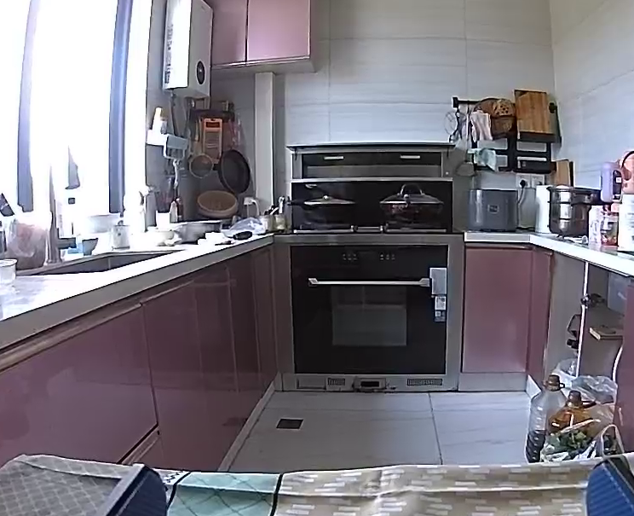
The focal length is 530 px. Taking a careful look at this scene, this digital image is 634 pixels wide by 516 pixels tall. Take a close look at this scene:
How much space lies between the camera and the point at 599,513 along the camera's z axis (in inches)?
3.54

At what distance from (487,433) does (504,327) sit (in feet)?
2.054

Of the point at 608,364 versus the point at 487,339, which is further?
the point at 487,339

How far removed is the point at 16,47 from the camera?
155.0cm

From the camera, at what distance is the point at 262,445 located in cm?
200.8

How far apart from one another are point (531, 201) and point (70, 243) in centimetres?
230.2

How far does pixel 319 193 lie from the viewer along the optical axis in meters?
2.823

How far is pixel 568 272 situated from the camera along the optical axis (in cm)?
189.7

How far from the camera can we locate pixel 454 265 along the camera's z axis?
2.415 metres

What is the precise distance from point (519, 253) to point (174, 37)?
2.027m

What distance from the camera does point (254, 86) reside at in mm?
2973

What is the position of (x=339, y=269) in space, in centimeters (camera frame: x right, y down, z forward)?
(10.7, 5.2, 250.1)

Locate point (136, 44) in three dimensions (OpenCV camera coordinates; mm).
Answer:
(-895, -1052, 2324)

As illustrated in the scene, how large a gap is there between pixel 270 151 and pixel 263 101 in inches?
11.73

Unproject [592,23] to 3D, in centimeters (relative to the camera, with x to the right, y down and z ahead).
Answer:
(128.9, -118.8, 212.3)

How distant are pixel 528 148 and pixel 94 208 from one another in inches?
91.22

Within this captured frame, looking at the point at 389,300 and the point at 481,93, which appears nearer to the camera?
the point at 389,300

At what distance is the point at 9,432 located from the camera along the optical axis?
0.660 meters

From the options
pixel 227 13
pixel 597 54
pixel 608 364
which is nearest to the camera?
pixel 608 364

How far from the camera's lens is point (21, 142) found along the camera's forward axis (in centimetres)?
163.1

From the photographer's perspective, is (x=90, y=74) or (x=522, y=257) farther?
(x=522, y=257)

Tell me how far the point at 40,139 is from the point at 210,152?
1.209m

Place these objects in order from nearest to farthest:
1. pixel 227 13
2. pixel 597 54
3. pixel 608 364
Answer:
pixel 608 364 → pixel 597 54 → pixel 227 13
